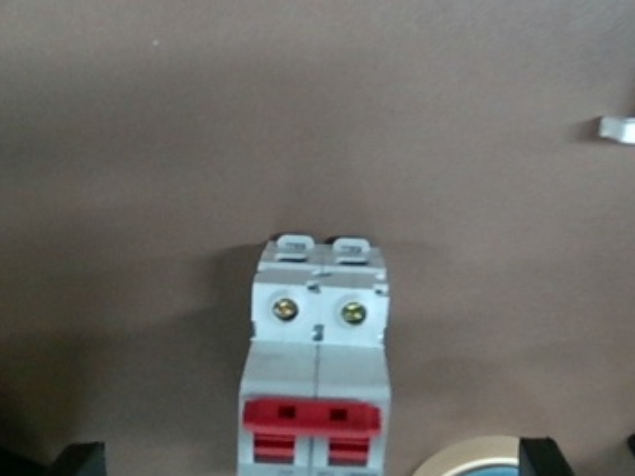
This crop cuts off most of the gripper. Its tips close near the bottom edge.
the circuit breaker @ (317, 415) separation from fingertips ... 0.4 inches
